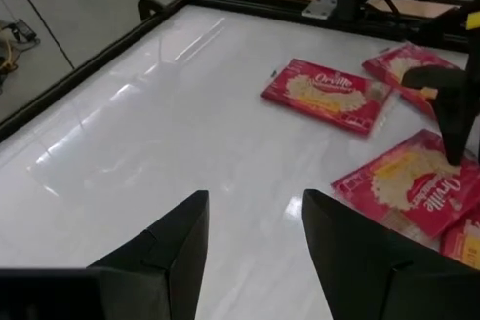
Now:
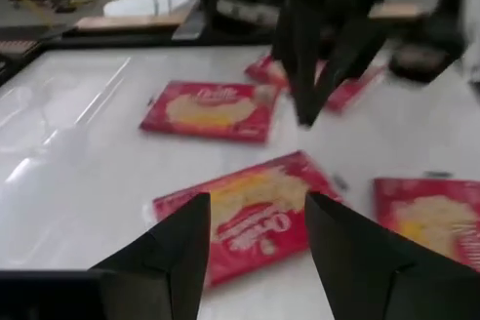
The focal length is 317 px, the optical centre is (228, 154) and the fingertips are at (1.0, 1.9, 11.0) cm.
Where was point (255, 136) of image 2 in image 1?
[360, 128]
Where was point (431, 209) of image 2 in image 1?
out of view
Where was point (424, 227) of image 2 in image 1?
out of view
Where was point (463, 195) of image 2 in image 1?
out of view
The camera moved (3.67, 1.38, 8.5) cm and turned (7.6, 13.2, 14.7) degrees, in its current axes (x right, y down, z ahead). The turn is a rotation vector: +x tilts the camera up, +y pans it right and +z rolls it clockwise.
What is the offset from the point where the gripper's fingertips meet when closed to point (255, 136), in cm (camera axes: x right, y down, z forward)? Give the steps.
In image 1: (360, 128)
Lens distortion: small
With the camera's turn undone = (360, 128) rotated by (-7.6, -13.2, -14.7) degrees = (276, 149)
Shift in x = 276 - 255 = 21 px
Pixels from centre = 276 - 228 = 48 px
Depth = (focal length × move right - pixels from centre × move ahead) / shift = (317 × 3.67 - 48 × 8.5) / 21 = (1163.39 - 408) / 21 = 755.39 / 21 = 36.0 cm
Right of the camera = (x - centre x) × depth / focal length = (255 - 228) × 36.0 / 317 = 3.1 cm
Down from the camera = (y - centre y) × depth / focal length = (136 - 154) × 36.0 / 317 = -2.0 cm
From the fingertips = (right, down, depth) - fingertips = (3.1, -2.0, 36.0) - (1.0, 1.9, 11.0) = (2.1, -3.9, 25.0) cm
Between the fingers? no
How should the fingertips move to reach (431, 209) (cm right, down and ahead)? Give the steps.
In image 1: out of view, so can't triangulate
Estimated depth ≈ 26.2 cm
Right of the camera ≈ 17.0 cm
Down from the camera ≈ 4.6 cm
From the fingertips = (right, down, depth) - fingertips = (17.0, 4.6, 26.2) - (1.0, 1.9, 11.0) = (16.0, 2.7, 15.2) cm
Between the fingers? no
